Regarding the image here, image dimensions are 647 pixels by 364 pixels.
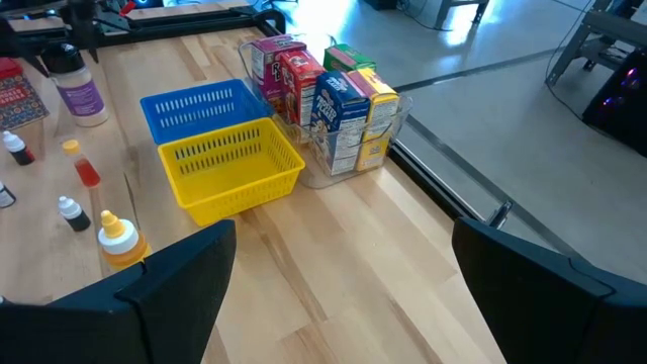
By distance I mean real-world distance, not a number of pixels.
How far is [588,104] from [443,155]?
4.719 ft

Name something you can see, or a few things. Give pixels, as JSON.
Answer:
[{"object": "clear tub", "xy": [395, 126]}]

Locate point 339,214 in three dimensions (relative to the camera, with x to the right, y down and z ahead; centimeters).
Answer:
(2.4, 4.3, 42.9)

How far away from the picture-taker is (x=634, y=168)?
1.958 m

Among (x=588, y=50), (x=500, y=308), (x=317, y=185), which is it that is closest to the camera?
(x=500, y=308)

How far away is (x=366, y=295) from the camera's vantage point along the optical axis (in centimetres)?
35.6

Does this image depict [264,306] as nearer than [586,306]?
No

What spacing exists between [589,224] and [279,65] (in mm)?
1846

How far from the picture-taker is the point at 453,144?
1976 mm

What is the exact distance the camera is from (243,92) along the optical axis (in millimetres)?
518

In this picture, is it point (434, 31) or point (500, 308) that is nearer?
point (500, 308)

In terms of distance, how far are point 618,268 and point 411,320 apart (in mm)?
1668

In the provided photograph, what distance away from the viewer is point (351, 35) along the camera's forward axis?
2968mm

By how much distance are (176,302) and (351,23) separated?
11.475ft

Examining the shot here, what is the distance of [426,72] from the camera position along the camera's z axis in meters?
2.586

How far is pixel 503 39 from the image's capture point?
3.196m

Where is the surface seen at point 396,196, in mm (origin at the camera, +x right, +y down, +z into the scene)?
(107, 21, 461)

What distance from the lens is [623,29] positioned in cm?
203.7
